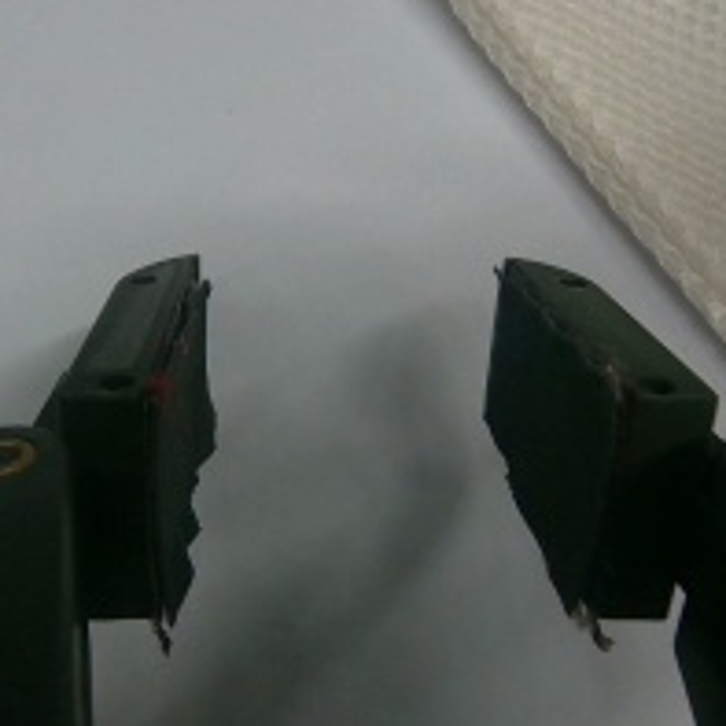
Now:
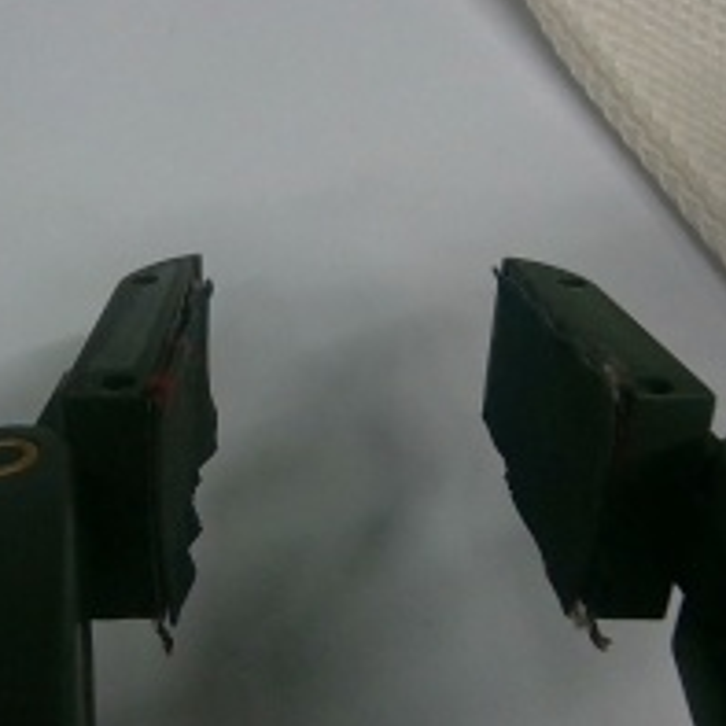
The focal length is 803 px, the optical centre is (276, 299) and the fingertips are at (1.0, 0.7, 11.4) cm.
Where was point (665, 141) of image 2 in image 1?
[588, 128]
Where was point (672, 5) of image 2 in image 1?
out of view
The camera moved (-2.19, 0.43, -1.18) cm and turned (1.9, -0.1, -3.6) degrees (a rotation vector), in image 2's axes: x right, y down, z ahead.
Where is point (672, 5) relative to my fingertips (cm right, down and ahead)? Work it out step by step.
In image 1: out of view, so can't triangulate
Depth by eye ≈ 17.4 cm
Right of the camera = (x − centre x) × depth / focal length = (672 − 276) × 17.4 / 803 = 8.6 cm
Down from the camera = (y − centre y) × depth / focal length = (5 − 299) × 17.4 / 803 = -6.4 cm
From the fingertips = (right, down, depth) − fingertips = (8.6, -6.4, 17.4) − (1.0, 0.7, 11.4) = (7.6, -7.1, 6.0) cm
Between the fingers? no
